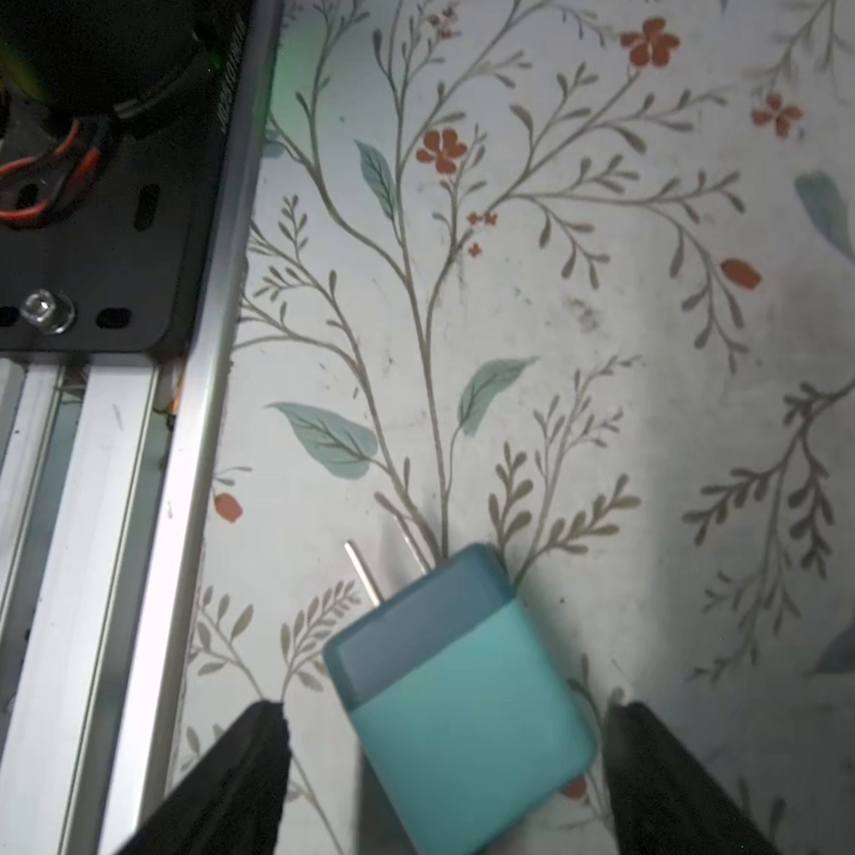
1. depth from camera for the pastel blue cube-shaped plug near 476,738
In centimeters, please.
Approximately 9.8 centimeters
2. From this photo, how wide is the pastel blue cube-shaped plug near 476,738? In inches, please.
Approximately 1.6 inches
